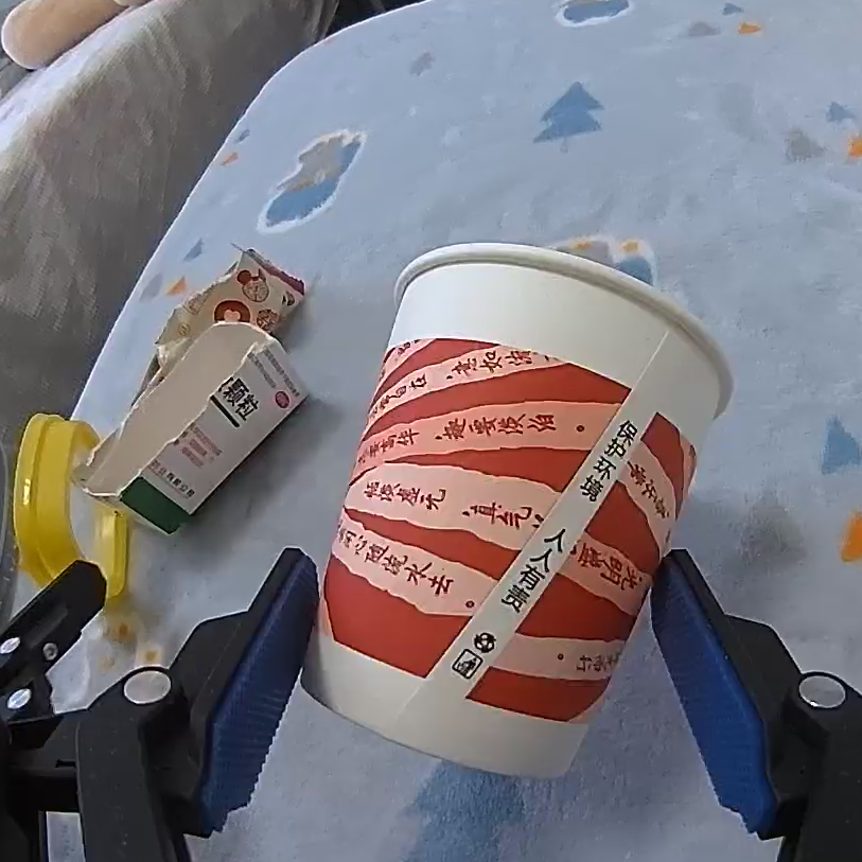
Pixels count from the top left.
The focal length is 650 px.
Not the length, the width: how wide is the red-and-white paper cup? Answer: Roughly 5.5 cm
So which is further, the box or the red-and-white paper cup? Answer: The box
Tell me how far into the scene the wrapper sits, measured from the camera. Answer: Roughly 25.6 cm
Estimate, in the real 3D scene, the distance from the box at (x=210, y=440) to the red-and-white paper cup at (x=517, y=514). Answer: Roughly 15.5 cm
